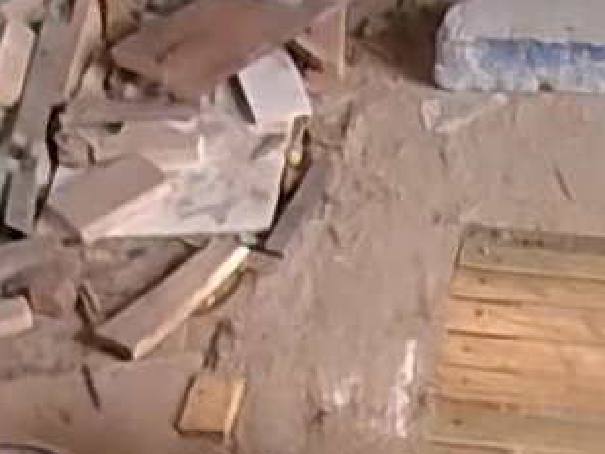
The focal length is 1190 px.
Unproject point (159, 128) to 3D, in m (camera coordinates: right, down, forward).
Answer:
(-0.139, -0.099, 1.231)

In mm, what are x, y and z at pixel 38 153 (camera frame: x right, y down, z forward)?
(-248, -70, 1200)

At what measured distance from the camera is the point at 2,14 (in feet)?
4.183

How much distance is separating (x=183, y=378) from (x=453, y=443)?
19.21 inches

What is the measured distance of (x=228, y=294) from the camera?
106.1 centimetres

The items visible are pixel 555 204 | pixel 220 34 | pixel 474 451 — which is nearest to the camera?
pixel 474 451

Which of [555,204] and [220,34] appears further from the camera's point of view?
[220,34]

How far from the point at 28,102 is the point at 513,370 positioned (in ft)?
2.586

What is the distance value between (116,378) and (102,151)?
0.941 feet

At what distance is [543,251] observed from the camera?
0.615 m

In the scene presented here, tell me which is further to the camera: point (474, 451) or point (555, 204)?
point (555, 204)

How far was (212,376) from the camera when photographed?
987 millimetres

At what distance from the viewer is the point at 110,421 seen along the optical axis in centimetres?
96.4

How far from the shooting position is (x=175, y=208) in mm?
1148

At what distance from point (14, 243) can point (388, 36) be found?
0.464 meters

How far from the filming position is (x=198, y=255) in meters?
1.096

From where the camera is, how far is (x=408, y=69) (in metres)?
1.299

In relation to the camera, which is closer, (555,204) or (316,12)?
(555,204)

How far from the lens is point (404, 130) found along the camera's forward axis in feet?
3.922

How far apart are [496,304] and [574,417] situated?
2.91 inches

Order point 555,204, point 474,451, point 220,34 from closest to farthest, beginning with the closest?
point 474,451
point 555,204
point 220,34

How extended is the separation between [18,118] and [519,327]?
2.492 feet

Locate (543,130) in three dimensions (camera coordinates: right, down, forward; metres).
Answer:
(0.241, -0.097, 1.175)
